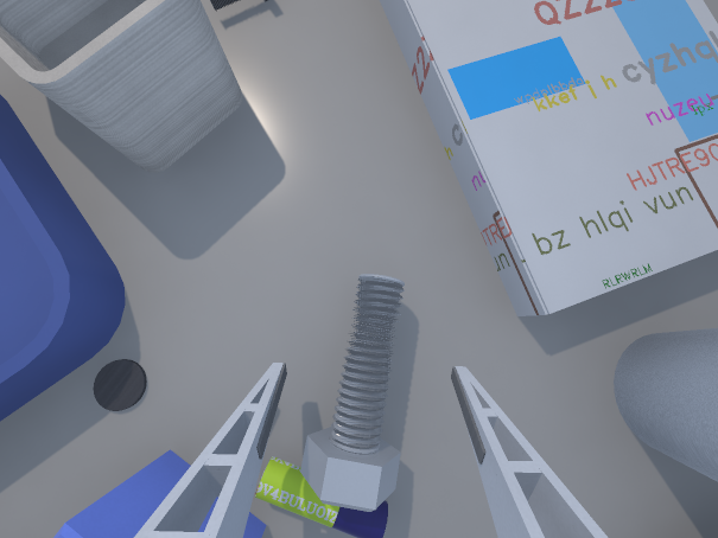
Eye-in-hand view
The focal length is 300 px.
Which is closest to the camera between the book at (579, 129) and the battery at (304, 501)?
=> The battery.
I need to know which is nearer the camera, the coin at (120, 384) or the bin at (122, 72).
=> The bin.
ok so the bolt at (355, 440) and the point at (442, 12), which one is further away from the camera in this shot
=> The point at (442, 12).
